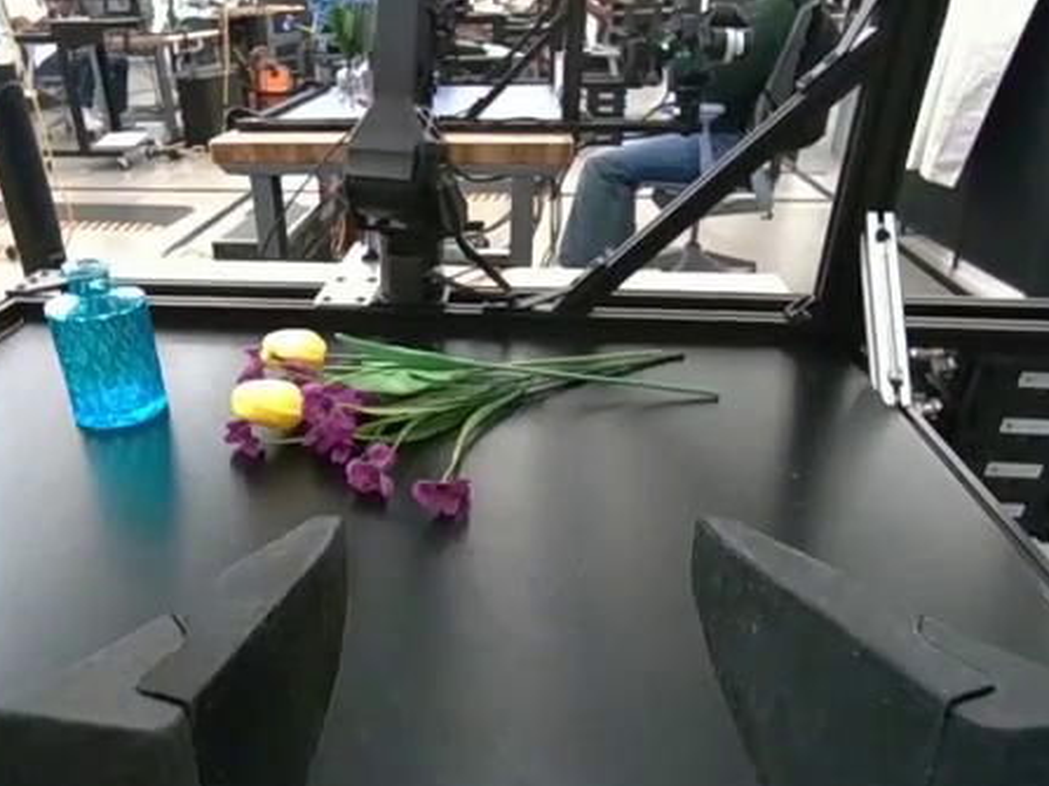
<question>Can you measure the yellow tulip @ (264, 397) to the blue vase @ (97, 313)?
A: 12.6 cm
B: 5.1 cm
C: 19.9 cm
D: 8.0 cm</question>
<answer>A</answer>
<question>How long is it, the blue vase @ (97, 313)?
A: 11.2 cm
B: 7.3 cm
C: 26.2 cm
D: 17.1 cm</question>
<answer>A</answer>
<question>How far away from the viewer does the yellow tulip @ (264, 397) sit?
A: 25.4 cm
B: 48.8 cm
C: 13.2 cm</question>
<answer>B</answer>
